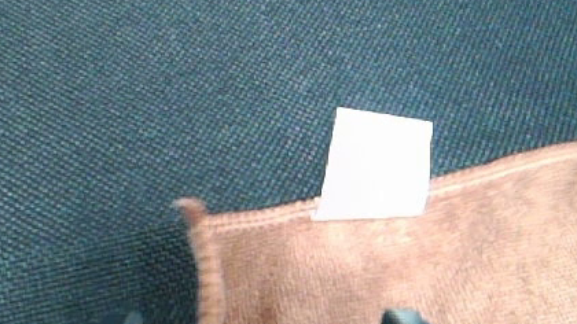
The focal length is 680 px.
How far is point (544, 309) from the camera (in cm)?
16.8
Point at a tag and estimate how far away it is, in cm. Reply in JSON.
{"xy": [375, 165], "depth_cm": 18.5}
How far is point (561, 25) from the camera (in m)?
0.217
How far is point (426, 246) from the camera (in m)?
0.174
